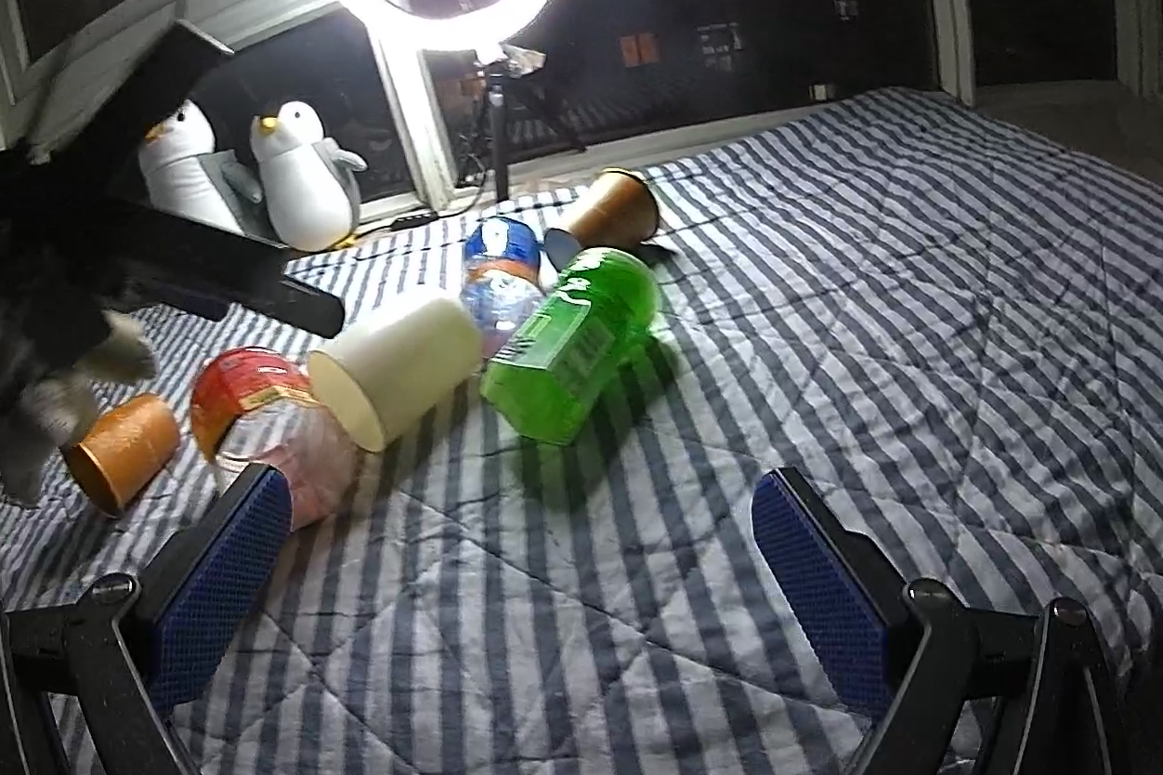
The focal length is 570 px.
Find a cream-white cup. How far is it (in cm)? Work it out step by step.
Location: (405, 355)
Endpoints: (363, 317), (431, 406)
Apparent size = sqrt((431 - 363)^2 + (406 - 317)^2) = 112 px
Actual size: about 6.9 cm
Distance = focal length * actual size / apparent size = 570 * 6.9 / 112 = 35.1 cm
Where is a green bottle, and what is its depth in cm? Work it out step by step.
Location: (575, 342)
Endpoints: (533, 313), (615, 373)
Apparent size = sqrt((615 - 533)^2 + (373 - 313)^2) = 102 px
Actual size: about 5.7 cm
Distance = focal length * actual size / apparent size = 570 * 5.7 / 102 = 31.9 cm
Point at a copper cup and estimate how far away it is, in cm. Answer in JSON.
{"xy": [126, 447], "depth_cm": 33.1}
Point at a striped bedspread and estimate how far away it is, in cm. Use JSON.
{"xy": [529, 652], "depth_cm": 20.4}
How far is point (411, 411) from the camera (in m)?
0.336
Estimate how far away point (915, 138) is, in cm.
50.9
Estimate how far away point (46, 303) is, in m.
0.153
